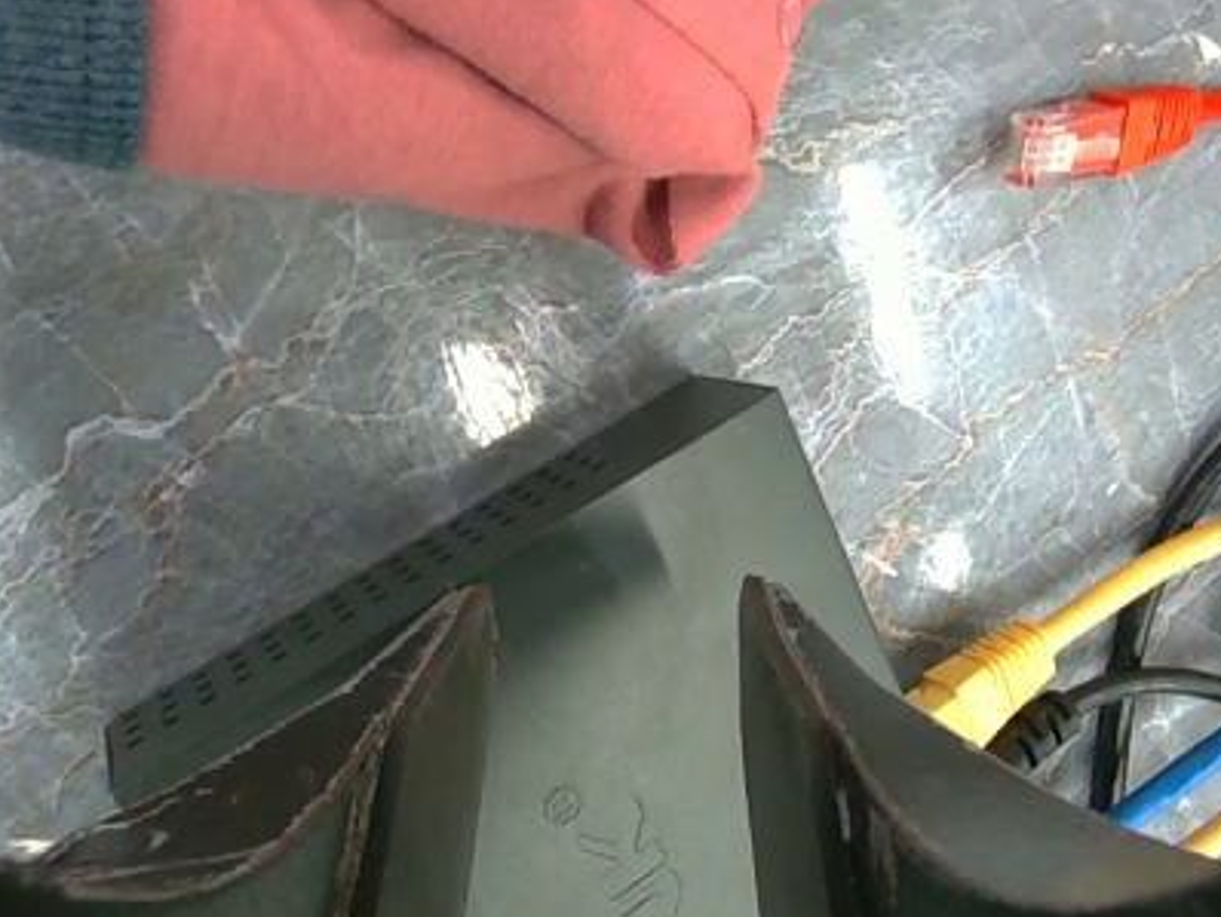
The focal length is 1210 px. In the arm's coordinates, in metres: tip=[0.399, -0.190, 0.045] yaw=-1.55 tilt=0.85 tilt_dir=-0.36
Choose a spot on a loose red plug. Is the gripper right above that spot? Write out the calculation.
Loose red plug: pixel (1096, 133)
Spot straight below the gripper: (576, 597)
Gap right in the picture ≈ 0.097 m
Gap up in the picture ≈ 0.069 m
Picture right, in the arm's axes = (cos(yaw), sin(yaw)) = (cos(-1.55), sin(-1.55)) = (0.021, -1.000)
Picture up, in the arm's axes = (-sin(yaw), cos(yaw)) = (1.000, 0.021)
Move = gap right · picture right + gap up · picture up = 0.097 · (0.021, -1.000) + 0.069 · (1.000, 0.021) = (0.071, -0.096) m
Goal = tip + move = (0.399, -0.190) + (0.071, -0.096) = (0.470, -0.286) m
Distance to move = √(0.071² + (-0.096)²) = 0.119 m
Lined up (within 0.02 m)? 0.119 ≥ 0.02, so no
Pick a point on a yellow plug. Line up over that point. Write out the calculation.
Yellow plug: pixel (1004, 660)
Spot straight below the gripper: (576, 597)
Gap right in the picture ≈ 0.083 m
Gap up in the picture ≈ -0.021 m
Picture right, in the arm's axes = (cos(yaw), sin(yaw)) = (cos(-1.55), sin(-1.55)) = (0.021, -1.000)
Picture up, in the arm's axes = (-sin(yaw), cos(yaw)) = (1.000, 0.021)
Move = gap right · picture right + gap up · picture up = 0.083 · (0.021, -1.000) + (-0.021) · (1.000, 0.021) = (-0.019, -0.083) m
Goal = tip + move = (0.399, -0.190) + (-0.019, -0.083) = (0.380, -0.273) m
Distance to move = √((-0.019)² + (-0.083)²) = 0.085 m
Already lined up (within 0.02 m)? 0.085 ≥ 0.02, so no
